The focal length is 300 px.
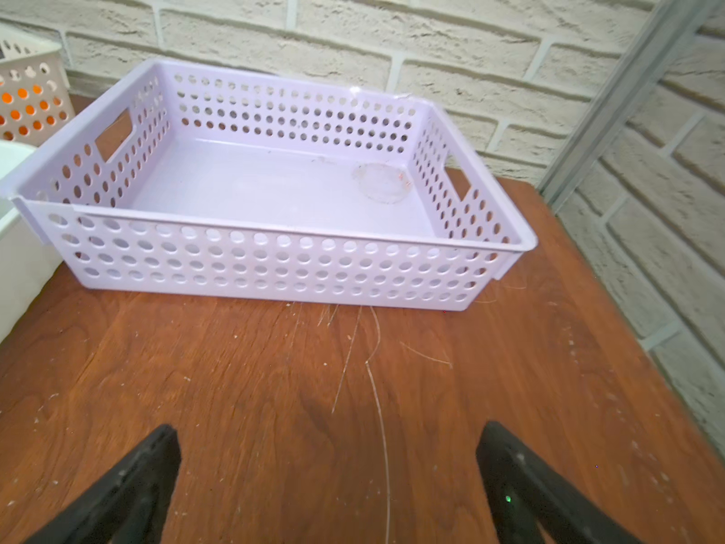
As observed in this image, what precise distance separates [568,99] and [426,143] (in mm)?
209

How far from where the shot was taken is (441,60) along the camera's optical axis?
1.257 ft

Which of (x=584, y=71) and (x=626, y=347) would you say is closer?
(x=626, y=347)

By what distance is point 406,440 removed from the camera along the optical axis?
0.194m

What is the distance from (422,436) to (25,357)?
0.815 feet

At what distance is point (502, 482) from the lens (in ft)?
0.293

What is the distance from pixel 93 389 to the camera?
0.164 meters

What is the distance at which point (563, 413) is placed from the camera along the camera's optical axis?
0.774 feet

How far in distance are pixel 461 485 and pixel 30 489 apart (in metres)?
0.225

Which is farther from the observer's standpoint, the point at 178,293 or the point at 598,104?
the point at 598,104

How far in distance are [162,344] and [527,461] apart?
20.6 cm

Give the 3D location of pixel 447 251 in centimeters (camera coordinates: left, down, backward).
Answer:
(-5.3, -1.3, -20.6)

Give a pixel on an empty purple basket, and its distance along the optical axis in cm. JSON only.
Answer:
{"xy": [277, 273], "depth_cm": 19.5}

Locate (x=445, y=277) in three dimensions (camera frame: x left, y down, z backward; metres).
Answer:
(-0.058, 0.003, -0.227)

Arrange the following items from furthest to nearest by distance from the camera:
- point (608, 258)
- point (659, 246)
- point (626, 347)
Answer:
point (608, 258), point (659, 246), point (626, 347)

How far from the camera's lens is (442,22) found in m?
0.358

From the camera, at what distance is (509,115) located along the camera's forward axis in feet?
1.428

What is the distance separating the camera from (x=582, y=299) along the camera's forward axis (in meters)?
0.333
